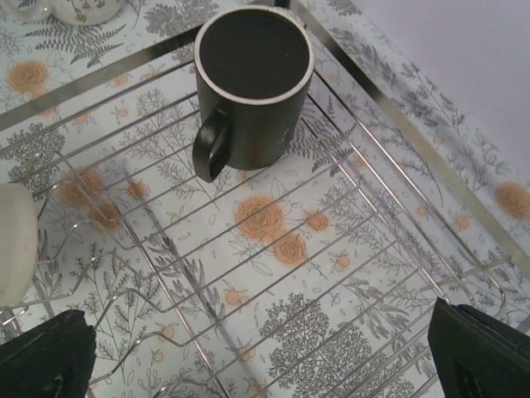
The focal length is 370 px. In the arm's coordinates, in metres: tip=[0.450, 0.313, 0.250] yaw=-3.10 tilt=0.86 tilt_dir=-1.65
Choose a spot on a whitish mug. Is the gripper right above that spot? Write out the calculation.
Whitish mug: at (82, 5)
Going straight down, the gripper lands at: (237, 348)
Offset right in the image ≈ -0.176 m
Offset up in the image ≈ 0.335 m
Image right, in the arm's axes = (cos(yaw), sin(yaw)) = (cos(-3.10), sin(-3.10)) = (-0.999, -0.042)
Image up, in the arm's axes = (-sin(yaw), cos(yaw)) = (0.042, -0.999)
Move = offset right * image right + offset up * image up = -0.176 * (-0.999, -0.042) + 0.335 * (0.042, -0.999) = (0.190, -0.327) m
Goal = tip + move = (0.450, 0.313) + (0.190, -0.327) = (0.640, -0.014) m
Distance to move = sqrt(0.190^2 + (-0.327)^2) = 0.378 m
Lined up (within 0.02 m)? 0.378 >= 0.02, so no
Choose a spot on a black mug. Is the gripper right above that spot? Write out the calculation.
Black mug: at (253, 47)
Going straight down, the gripper lands at: (237, 348)
Offset right in the image ≈ 0.001 m
Offset up in the image ≈ 0.186 m
Image right, in the arm's axes = (cos(yaw), sin(yaw)) = (cos(-3.10), sin(-3.10)) = (-0.999, -0.042)
Image up, in the arm's axes = (-sin(yaw), cos(yaw)) = (0.042, -0.999)
Move = offset right * image right + offset up * image up = 0.001 * (-0.999, -0.042) + 0.186 * (0.042, -0.999) = (0.007, -0.186) m
Goal = tip + move = (0.450, 0.313) + (0.007, -0.186) = (0.457, 0.127) m
Distance to move = sqrt(0.007^2 + (-0.186)^2) = 0.186 m
Lined up (within 0.02 m)? 0.186 >= 0.02, so no
